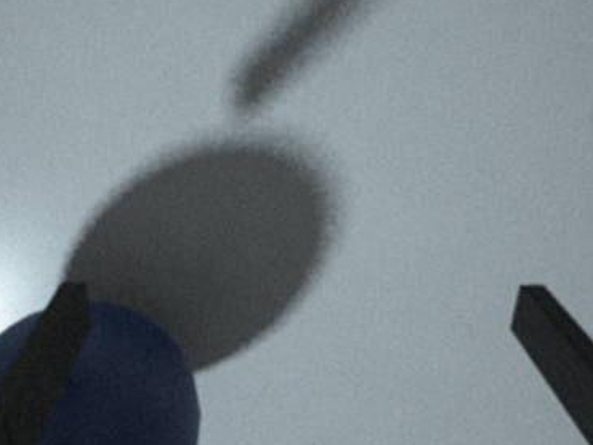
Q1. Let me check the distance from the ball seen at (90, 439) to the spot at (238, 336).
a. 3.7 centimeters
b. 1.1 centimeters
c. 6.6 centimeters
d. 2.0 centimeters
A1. c.

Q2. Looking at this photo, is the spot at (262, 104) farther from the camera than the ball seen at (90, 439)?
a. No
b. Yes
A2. b.

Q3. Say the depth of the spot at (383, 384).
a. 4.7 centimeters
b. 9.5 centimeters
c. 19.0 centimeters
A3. c.

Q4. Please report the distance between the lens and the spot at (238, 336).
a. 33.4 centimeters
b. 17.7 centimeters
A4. b.

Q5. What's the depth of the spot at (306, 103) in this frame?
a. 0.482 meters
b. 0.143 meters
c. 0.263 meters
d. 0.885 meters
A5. b.

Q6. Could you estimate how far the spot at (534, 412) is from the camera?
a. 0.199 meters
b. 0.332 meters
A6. a.

